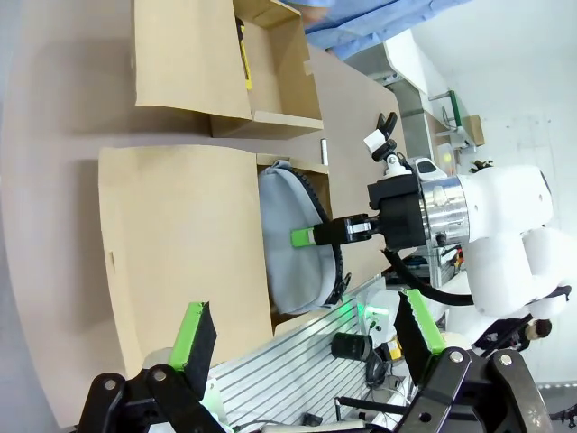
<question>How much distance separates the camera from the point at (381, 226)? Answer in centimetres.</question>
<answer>38.6 cm</answer>
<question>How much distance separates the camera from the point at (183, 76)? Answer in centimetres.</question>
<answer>30.1 cm</answer>
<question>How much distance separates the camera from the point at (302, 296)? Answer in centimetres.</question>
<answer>44.5 cm</answer>
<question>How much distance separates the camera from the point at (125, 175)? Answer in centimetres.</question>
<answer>30.1 cm</answer>
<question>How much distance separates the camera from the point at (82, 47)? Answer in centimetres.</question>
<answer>31.0 cm</answer>
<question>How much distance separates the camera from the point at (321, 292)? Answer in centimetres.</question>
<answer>43.1 cm</answer>
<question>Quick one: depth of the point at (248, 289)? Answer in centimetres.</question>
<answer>39.0 cm</answer>
